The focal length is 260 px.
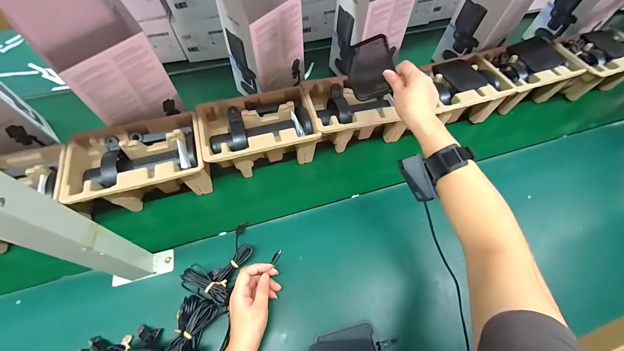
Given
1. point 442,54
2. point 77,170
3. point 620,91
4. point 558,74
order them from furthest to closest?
point 620,91, point 442,54, point 558,74, point 77,170

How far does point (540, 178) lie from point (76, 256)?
2.632ft

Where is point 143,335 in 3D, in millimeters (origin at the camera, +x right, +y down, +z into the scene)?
(-261, 248, 409)

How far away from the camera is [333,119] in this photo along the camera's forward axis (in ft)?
1.731

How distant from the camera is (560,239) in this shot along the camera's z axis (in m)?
0.532

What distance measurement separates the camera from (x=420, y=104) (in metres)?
0.406

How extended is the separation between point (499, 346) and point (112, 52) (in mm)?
647

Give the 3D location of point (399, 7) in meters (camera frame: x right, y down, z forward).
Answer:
(0.197, -0.377, 0.590)

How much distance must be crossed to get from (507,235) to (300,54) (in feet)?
1.834

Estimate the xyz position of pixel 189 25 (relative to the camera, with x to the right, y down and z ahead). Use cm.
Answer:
(-30.9, -37.7, 66.4)

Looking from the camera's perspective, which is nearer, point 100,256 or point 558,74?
point 100,256

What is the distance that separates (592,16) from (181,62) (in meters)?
1.167

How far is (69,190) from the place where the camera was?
432 millimetres

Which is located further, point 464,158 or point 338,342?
point 338,342

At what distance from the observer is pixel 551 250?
1.771 ft

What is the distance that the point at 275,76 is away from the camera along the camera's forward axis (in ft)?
2.045

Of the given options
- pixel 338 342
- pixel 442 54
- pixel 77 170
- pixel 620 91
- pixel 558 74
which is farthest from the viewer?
pixel 620 91

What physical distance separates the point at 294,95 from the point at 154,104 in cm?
29.2

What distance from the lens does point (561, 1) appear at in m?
0.776

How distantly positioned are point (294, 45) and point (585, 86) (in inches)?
29.86

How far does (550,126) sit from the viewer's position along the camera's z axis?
78.2cm

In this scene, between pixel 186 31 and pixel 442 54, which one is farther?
pixel 442 54

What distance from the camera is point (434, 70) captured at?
62.5 cm
